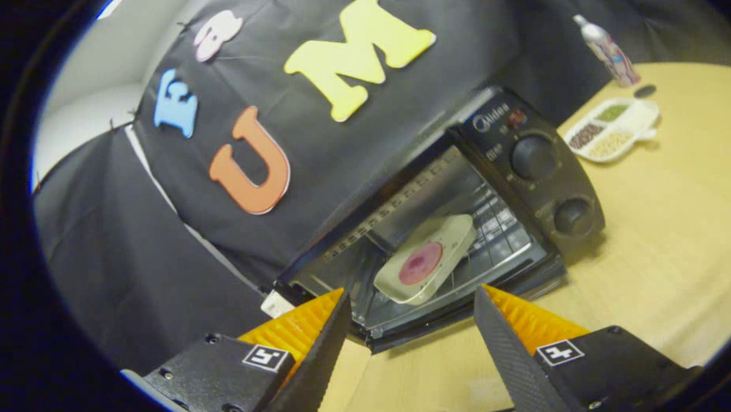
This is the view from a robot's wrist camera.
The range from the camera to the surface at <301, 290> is 32.2 centimetres.
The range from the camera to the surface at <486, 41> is 44.4 centimetres.
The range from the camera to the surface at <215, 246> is 94.6 centimetres.
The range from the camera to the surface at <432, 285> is 31.2 centimetres.
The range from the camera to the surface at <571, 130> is 33.1 centimetres.
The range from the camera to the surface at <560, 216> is 17.3 centimetres.
